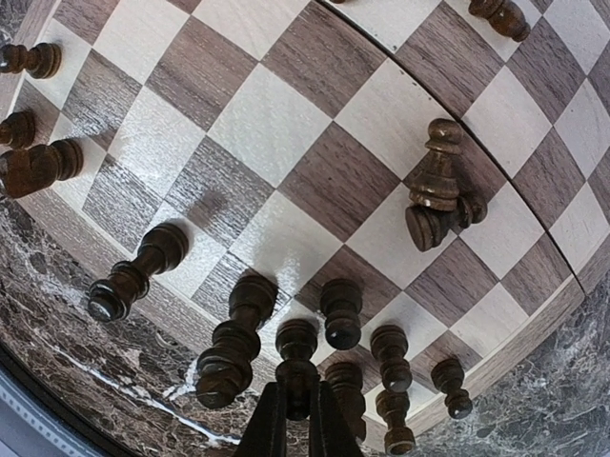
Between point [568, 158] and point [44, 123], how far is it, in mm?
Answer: 216 millimeters
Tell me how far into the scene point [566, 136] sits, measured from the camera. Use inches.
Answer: 3.6 inches
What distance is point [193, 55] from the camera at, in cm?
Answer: 9.6 centimeters
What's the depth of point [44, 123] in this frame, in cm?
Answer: 10.6 centimeters
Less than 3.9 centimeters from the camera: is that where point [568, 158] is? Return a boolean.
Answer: false
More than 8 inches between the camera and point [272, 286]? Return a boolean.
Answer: false
